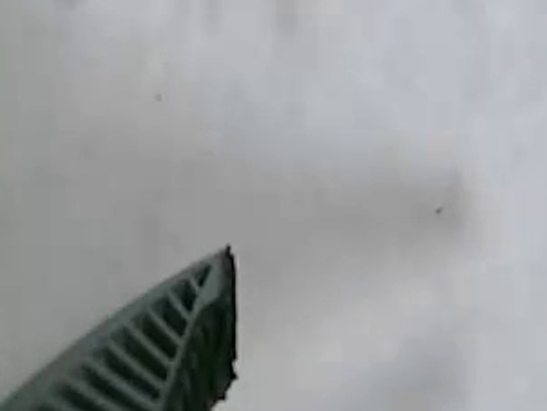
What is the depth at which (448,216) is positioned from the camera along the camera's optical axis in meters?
0.141

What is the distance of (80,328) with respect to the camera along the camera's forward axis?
15.2 centimetres

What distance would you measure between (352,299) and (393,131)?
0.030 m

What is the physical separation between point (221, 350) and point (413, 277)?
42 millimetres

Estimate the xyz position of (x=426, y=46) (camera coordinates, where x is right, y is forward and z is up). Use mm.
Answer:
(26, 137, 27)

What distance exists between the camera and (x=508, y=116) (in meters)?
0.137

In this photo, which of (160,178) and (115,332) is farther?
(160,178)

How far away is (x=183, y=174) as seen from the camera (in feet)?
0.478

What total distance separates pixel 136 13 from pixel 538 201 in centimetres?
7.6

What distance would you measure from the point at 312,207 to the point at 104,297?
0.136 feet

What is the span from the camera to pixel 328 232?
144mm

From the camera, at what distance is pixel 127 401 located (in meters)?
0.097

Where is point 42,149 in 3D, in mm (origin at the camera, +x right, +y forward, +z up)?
(-42, 149, 10)

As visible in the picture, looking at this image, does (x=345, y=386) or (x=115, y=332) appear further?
(x=345, y=386)

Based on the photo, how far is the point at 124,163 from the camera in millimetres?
147

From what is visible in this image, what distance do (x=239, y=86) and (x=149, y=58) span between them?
0.017 meters

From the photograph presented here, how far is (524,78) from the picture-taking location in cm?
13.5

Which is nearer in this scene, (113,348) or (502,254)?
(113,348)

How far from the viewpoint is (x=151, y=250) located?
0.487ft

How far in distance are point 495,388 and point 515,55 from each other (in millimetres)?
56

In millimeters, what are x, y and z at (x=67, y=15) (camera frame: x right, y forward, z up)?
(-37, 145, 34)
